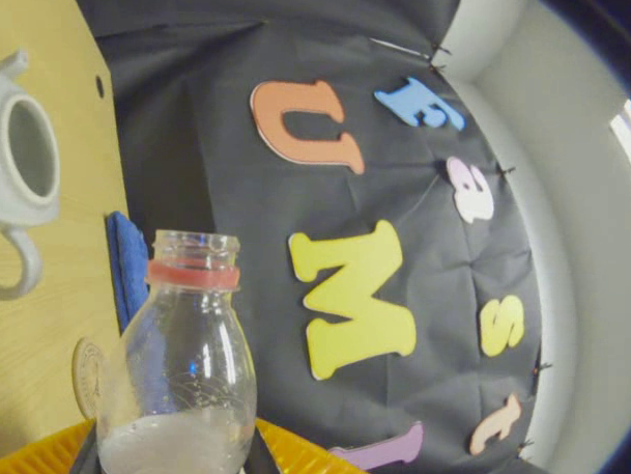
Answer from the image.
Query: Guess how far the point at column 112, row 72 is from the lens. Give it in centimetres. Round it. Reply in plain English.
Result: The camera is 71 centimeters from the point at column 112, row 72.
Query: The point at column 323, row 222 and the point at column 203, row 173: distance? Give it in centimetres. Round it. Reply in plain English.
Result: Estimated: 31 centimeters.
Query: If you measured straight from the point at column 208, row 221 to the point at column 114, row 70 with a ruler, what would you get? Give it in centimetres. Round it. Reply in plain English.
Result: Straight line: 60 centimeters.
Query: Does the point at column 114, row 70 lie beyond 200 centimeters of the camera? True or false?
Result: false
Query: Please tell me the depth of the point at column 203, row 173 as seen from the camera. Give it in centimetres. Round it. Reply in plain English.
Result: The point at column 203, row 173 sits about 73 centimeters away.
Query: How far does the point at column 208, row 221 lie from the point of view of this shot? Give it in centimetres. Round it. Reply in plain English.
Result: It's 71 centimeters away.
